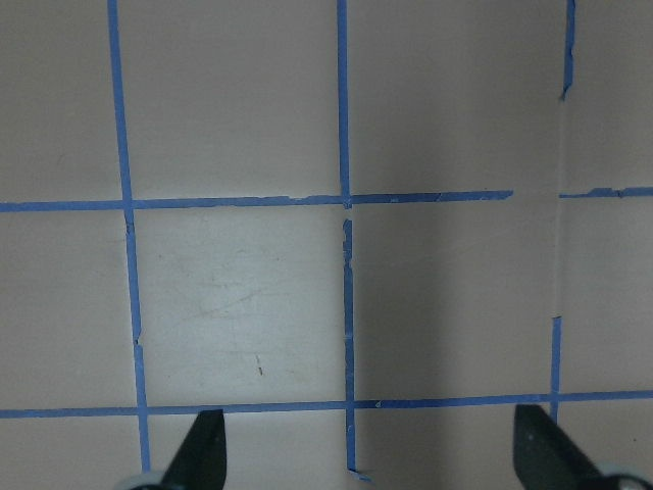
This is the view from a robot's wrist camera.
Input: camera to the point at (69, 36) distance pls
(Unit: centimeters) Just the number.
Output: 50
Input: What's the distance between the point at (69, 36) and the point at (52, 437) (centimeters)? Just the number.
Output: 45
Input: How far away from the viewer does the point at (278, 287) sit (centimeters)? Just the number.
Output: 54
